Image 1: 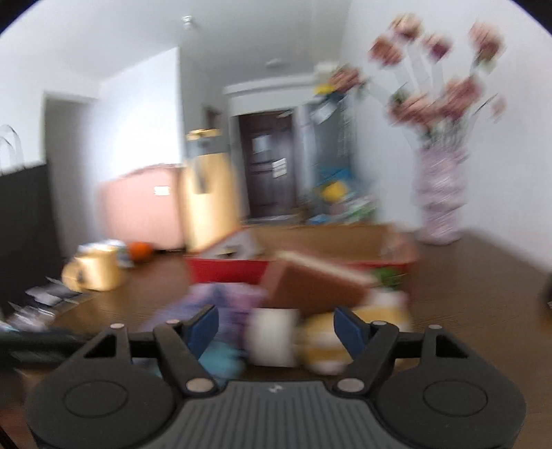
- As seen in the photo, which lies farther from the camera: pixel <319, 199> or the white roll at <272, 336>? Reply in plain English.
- Comparing pixel <319, 199> with the white roll at <272, 336>, the object at greater depth is pixel <319, 199>.
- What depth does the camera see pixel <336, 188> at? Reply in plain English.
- The distance from the camera to pixel <336, 188> is 2.66 meters.
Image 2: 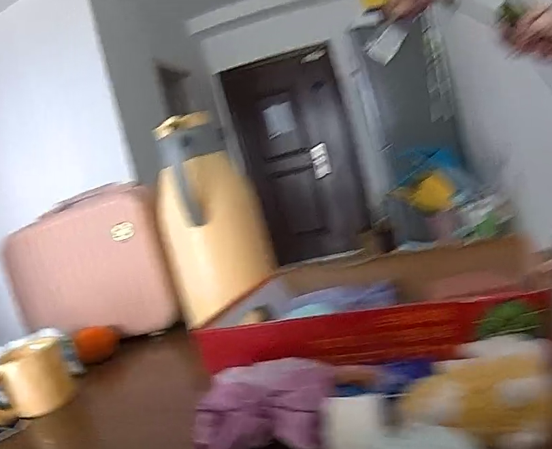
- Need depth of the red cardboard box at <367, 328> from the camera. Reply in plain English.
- The distance between the lens and the red cardboard box at <367, 328> is 0.42 meters.
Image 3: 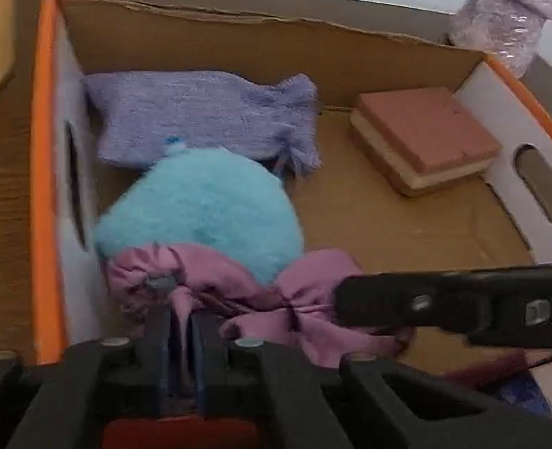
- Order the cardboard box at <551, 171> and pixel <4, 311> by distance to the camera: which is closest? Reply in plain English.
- Out of the cardboard box at <551, 171> and pixel <4, 311>, closest to the camera is pixel <4, 311>.
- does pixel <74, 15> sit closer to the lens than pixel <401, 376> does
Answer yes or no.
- No
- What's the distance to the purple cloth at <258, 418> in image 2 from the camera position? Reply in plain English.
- The camera sees the purple cloth at <258, 418> in image 2 at a depth of 0.34 meters.
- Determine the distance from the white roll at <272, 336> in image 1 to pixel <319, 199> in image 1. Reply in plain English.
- The direct distance between the white roll at <272, 336> in image 1 and pixel <319, 199> in image 1 works out to 3.04 meters.
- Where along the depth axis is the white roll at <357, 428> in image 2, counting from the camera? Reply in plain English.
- From the look of it, the white roll at <357, 428> in image 2 is 0.27 meters from the camera.
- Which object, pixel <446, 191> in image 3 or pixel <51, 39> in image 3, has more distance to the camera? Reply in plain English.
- Seen from the camera, of pixel <446, 191> in image 3 and pixel <51, 39> in image 3 the further one is pixel <446, 191> in image 3.
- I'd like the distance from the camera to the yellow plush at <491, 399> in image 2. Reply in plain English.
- The z-distance from the camera to the yellow plush at <491, 399> in image 2 is 0.26 meters.
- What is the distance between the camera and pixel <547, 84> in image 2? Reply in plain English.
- From the look of it, pixel <547, 84> in image 2 is 1.36 meters from the camera.
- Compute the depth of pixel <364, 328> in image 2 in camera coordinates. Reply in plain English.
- The camera is separated from pixel <364, 328> in image 2 by 0.42 meters.
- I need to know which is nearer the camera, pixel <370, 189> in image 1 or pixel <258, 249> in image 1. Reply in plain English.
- In the depth comparison of pixel <370, 189> in image 1 and pixel <258, 249> in image 1, the closer one is pixel <258, 249> in image 1.
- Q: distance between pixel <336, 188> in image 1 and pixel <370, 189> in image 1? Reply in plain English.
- The 3D distance between pixel <336, 188> in image 1 and pixel <370, 189> in image 1 comes to 0.47 meters.
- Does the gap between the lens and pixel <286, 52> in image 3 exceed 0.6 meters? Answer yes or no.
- No
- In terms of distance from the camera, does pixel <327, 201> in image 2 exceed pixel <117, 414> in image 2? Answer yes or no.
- Yes
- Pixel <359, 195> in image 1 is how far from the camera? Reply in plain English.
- Along the camera's viewing axis, pixel <359, 195> in image 1 is 2.37 meters out.
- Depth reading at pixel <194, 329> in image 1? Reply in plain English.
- The scene depth at pixel <194, 329> in image 1 is 0.11 meters.
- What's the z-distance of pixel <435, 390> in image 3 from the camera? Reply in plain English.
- Pixel <435, 390> in image 3 lies at roughly 0.09 meters from the camera.
